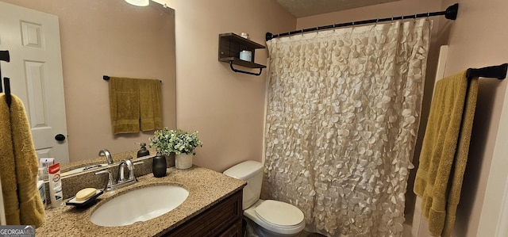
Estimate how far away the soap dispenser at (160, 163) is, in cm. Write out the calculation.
Edges: (157, 148), (157, 177)
Real size ~ 17.9 cm
Size in the image = 177 - 148 = 29 px
Focal length ~ 210 px
Depth = focal length * real size / size in the image = 210 * 17.9 / 29 = 129.6 cm
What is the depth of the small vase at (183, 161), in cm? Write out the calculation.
Edges: (174, 161), (192, 161)
Real size ~ 12.2 cm
Size in the image = 192 - 174 = 18 px
Depth = focal length * real size / size in the image = 210 * 12.2 / 18 = 142.3 cm
